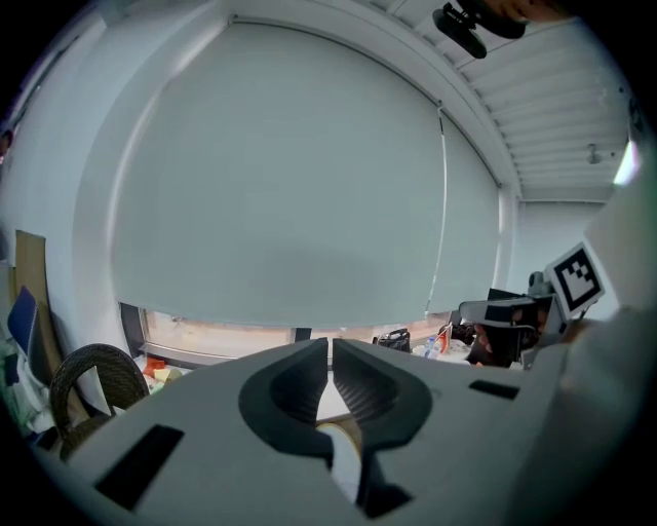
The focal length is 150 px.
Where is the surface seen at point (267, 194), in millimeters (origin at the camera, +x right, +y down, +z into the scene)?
(-228, -257, 535)

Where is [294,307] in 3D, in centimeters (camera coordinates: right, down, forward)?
(-14.0, 18.6, 62.1)

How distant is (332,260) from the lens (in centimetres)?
65.7

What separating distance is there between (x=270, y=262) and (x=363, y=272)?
0.421m

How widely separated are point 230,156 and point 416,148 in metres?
1.031

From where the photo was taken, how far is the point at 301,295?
0.626 metres

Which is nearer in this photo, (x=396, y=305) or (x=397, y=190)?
(x=397, y=190)

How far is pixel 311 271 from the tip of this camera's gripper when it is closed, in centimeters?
52.6

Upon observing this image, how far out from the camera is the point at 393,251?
77.5 cm

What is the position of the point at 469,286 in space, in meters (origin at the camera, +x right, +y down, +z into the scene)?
(1.421, 0.235, 1.230)

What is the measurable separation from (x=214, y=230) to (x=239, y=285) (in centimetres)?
22.3

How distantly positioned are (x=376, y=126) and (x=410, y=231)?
613 mm

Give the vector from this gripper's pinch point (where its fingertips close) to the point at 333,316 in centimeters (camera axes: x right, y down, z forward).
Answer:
(1.5, 19.6, 58.0)

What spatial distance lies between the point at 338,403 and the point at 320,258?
72.8cm

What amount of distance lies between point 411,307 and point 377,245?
1.603 ft

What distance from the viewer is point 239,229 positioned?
51.6 centimetres

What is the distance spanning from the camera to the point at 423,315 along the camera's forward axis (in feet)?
3.129

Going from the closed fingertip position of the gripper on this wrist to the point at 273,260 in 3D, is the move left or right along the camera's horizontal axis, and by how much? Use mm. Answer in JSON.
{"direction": "left", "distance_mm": 216}

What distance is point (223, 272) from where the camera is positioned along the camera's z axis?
0.511 m

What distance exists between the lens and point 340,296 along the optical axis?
690 mm

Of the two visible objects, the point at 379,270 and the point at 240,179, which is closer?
the point at 240,179

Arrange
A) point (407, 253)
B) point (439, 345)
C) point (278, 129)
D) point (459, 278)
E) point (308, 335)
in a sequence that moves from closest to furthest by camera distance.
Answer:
point (278, 129), point (308, 335), point (407, 253), point (439, 345), point (459, 278)

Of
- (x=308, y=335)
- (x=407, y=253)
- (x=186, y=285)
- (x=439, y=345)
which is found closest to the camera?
(x=186, y=285)

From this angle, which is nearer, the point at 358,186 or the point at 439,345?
the point at 358,186

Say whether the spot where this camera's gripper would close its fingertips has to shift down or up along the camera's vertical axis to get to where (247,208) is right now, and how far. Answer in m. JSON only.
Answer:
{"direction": "up", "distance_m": 0.255}

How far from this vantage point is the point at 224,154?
17.87 inches

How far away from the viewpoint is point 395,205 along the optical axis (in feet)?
2.461
